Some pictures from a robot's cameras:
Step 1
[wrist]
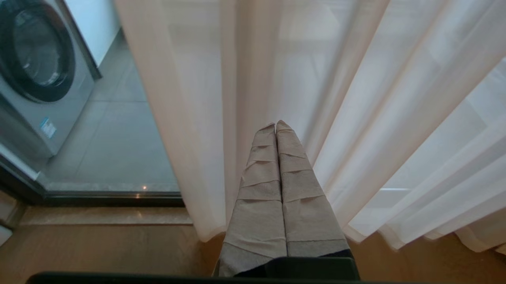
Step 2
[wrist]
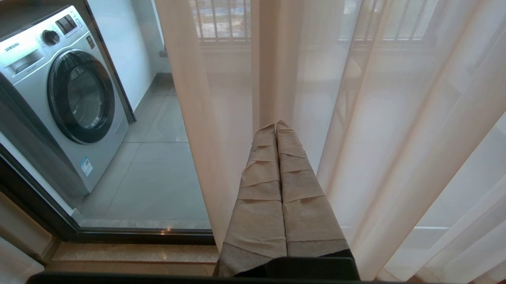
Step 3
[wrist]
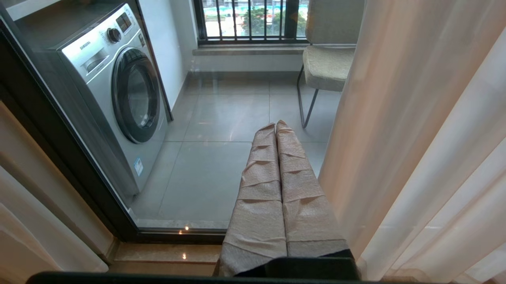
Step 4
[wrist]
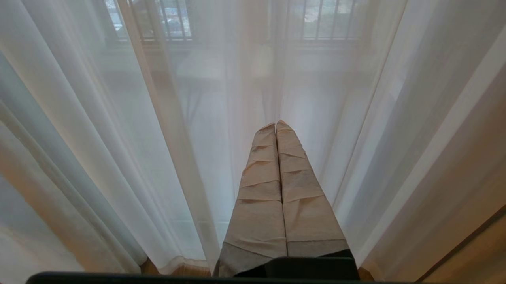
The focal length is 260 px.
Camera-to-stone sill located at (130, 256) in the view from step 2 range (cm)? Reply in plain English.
From where the picture was taken, the stone sill located at (130, 256) in the view from step 2 is about 107.7 centimeters away.

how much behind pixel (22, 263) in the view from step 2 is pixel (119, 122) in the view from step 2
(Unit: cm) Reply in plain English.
The depth offset of pixel (119, 122) in the view from step 2 relative to pixel (22, 263) in the view from step 2 is 50.6 centimeters.

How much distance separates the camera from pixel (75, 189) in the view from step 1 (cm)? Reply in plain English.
The estimated depth of pixel (75, 189) in the view from step 1 from the camera is 109.6 centimeters.

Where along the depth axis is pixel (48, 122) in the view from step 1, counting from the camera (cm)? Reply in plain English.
The distance between the lens and pixel (48, 122) in the view from step 1 is 112.2 centimeters.

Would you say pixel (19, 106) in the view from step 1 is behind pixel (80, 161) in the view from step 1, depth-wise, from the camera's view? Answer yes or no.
no

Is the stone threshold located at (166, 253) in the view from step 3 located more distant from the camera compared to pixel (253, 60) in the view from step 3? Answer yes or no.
no

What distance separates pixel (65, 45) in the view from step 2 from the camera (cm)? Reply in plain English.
Measured from the camera, pixel (65, 45) in the view from step 2 is 107.2 centimeters away.

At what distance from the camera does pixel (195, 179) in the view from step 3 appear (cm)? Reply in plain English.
The estimated depth of pixel (195, 179) in the view from step 3 from the camera is 134.3 centimeters.

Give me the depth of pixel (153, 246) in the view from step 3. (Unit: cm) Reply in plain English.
Pixel (153, 246) in the view from step 3 lies at roughly 110.7 centimeters from the camera.

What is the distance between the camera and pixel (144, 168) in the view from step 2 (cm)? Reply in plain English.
The z-distance from the camera to pixel (144, 168) in the view from step 2 is 140.5 centimeters.

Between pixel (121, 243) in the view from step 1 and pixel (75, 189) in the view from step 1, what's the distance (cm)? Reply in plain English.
Measured in 3D, the distance from pixel (121, 243) in the view from step 1 to pixel (75, 189) in the view from step 1 is 32.0 centimeters.

